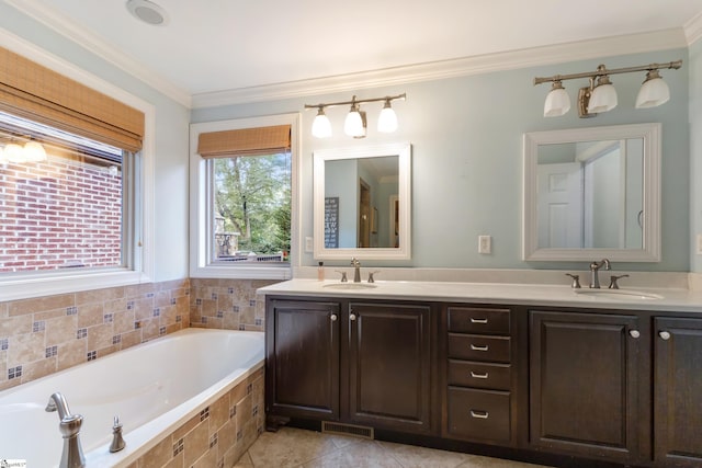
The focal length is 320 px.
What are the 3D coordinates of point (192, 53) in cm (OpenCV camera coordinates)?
(-102, -117, 207)

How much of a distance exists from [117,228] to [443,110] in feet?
7.86

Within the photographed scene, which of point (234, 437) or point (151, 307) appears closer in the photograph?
point (234, 437)

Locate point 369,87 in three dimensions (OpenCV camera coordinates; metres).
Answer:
(0.13, -1.08, 2.35)

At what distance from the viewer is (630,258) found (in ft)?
6.31

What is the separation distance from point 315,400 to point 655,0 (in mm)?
2791

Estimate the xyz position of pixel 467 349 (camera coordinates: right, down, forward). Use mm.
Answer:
(615, 606, 1688)

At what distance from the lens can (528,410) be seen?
161 centimetres

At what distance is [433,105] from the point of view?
2.24 meters

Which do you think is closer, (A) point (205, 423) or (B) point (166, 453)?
(B) point (166, 453)

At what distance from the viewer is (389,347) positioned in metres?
1.78

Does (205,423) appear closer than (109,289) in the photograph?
Yes

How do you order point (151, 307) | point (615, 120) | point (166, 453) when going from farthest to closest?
point (151, 307), point (615, 120), point (166, 453)

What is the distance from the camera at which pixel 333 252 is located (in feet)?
7.93

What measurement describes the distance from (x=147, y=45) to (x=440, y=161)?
6.60 feet

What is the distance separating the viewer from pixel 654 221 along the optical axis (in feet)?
6.22

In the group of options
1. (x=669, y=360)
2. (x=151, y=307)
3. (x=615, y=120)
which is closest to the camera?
(x=669, y=360)

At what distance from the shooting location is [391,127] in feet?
7.17

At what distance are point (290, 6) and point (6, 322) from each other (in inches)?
82.3

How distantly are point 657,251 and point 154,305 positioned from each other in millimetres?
3300

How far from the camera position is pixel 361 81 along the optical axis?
235cm

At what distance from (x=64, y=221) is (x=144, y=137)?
2.49 ft

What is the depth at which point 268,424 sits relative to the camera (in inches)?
78.0
